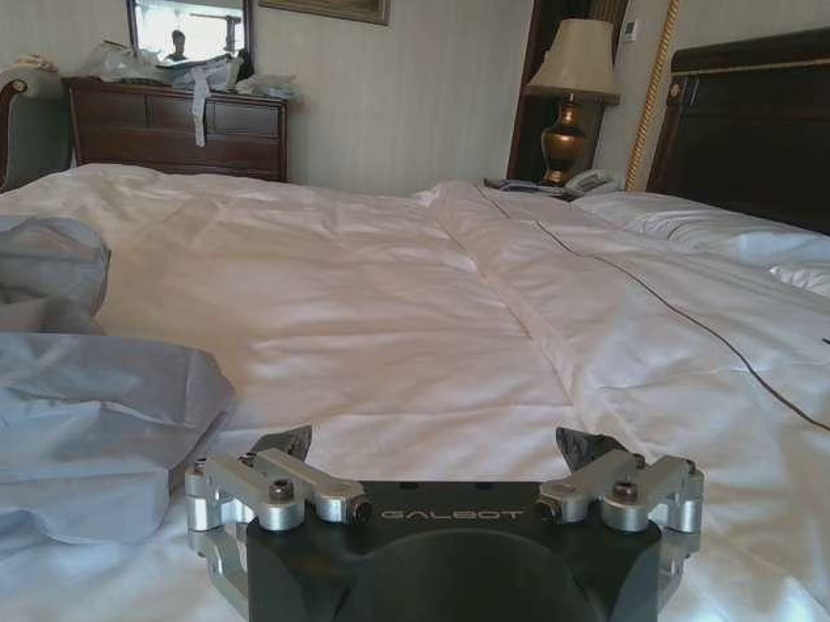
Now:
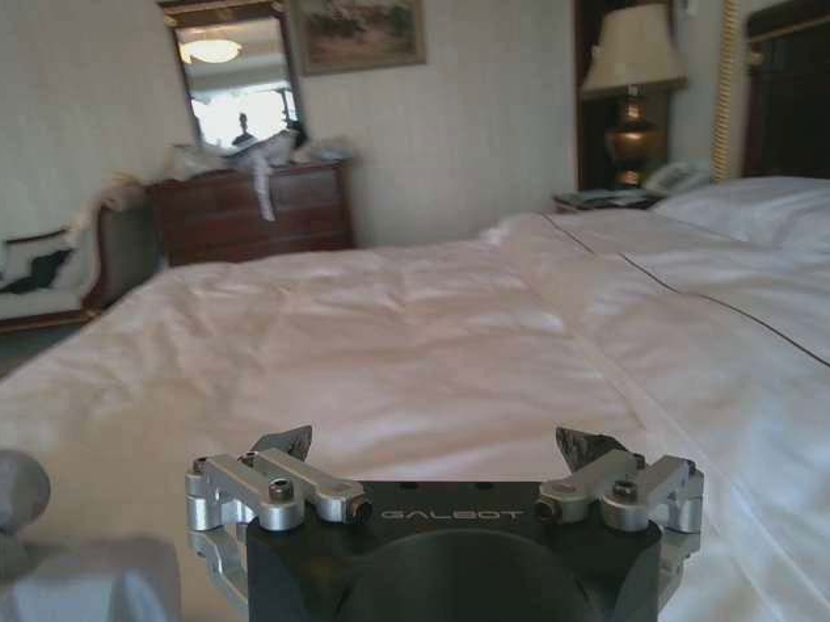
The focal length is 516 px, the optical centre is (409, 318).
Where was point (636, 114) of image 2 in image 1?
[571, 119]
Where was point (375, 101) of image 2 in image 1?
[329, 50]
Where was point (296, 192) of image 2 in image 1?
[233, 122]
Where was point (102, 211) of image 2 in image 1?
[8, 93]
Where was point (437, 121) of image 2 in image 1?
[387, 85]
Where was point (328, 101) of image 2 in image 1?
[281, 39]
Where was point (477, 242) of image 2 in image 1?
[410, 200]
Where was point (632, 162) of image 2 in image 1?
[560, 161]
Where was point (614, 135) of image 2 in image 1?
[549, 134]
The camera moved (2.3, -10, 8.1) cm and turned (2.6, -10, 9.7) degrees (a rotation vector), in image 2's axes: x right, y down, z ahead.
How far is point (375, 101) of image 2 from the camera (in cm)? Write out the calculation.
Same point in image 1: (329, 50)
Lens distortion: small
Corrected for the turn = (329, 50) rotated by (-2.6, 10, -9.7) degrees = (380, 93)
Shift in y = 93 - 101 = -8 px, too small to triangulate
Depth by eye ~ 338.0 cm
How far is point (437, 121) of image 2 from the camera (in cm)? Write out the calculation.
Same point in image 1: (387, 85)
Lens distortion: small
Corrected for the turn = (387, 85) rotated by (-2.6, 10, -9.7) degrees = (440, 112)
Shift in y = 112 - 121 = -9 px, too small to triangulate
Depth by eye ~ 344.8 cm
